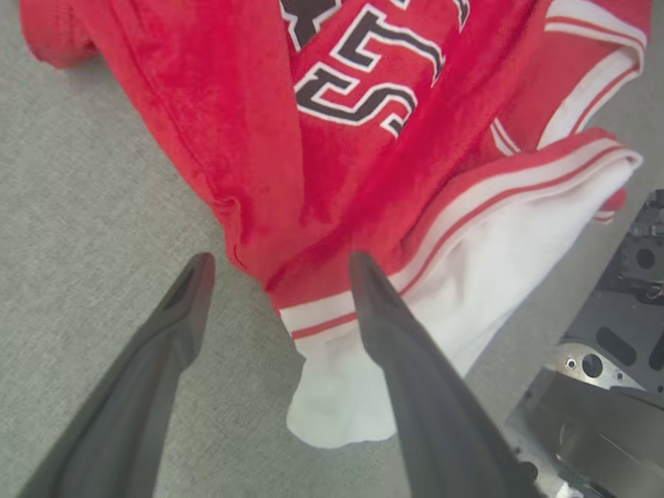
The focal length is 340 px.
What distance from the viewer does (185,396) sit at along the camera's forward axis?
15.6 cm

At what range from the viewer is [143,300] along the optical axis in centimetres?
15.5

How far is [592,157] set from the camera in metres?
0.13

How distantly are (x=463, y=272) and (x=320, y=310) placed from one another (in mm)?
61

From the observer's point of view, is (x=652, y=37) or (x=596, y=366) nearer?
(x=652, y=37)

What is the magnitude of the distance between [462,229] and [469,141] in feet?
0.17

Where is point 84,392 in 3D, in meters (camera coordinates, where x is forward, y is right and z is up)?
(0.148, -0.118, -0.069)

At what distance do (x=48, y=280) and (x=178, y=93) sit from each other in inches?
4.40

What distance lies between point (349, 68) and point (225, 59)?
6.0cm

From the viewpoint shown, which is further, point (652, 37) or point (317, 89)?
point (652, 37)

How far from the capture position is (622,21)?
202mm

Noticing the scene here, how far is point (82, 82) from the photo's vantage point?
161 millimetres

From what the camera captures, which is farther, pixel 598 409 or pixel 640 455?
pixel 598 409

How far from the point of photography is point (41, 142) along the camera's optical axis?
155mm

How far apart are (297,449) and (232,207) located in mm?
123

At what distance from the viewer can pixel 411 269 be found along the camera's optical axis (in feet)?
0.50

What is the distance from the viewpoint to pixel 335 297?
15.3cm

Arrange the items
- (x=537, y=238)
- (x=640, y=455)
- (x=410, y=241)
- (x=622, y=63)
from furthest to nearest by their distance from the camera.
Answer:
(x=640, y=455) → (x=622, y=63) → (x=410, y=241) → (x=537, y=238)

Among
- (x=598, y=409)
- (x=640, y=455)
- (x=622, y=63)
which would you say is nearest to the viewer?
(x=622, y=63)

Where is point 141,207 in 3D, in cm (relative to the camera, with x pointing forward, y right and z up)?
(15.8, -9.5, 2.1)

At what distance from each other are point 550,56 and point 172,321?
9.38 inches

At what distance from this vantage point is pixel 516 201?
0.439ft

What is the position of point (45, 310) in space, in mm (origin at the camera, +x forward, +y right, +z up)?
(148, -139, -31)
